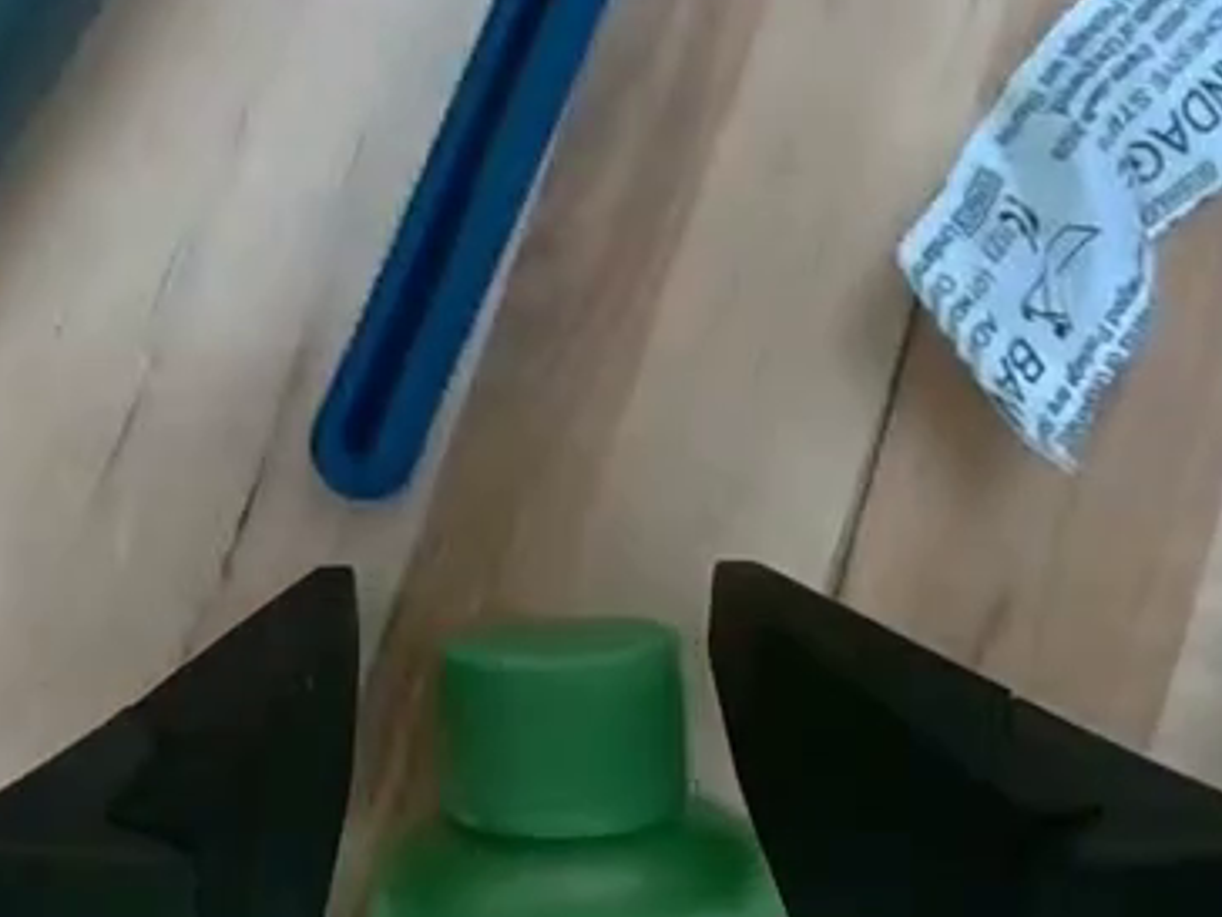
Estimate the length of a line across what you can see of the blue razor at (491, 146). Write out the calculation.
Physical size ≈ 1.1 cm
Endpoints: (440, 125), (540, 167)
Size in the image = √((540 − 440)² + (167 − 125)²) = 108 px
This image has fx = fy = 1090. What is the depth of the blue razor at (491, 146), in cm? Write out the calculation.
Depth = focal length × physical size ÷ size in the image = 1090 × 1.1 ÷ 108 = 11.1 cm
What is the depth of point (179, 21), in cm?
11.1
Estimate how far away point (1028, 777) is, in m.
0.06
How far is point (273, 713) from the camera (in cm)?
7.3
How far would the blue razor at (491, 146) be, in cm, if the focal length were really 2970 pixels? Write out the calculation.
Depth = focal length × physical size ÷ size in the image = 2970 × 1.1 ÷ 108 = 30.3 cm
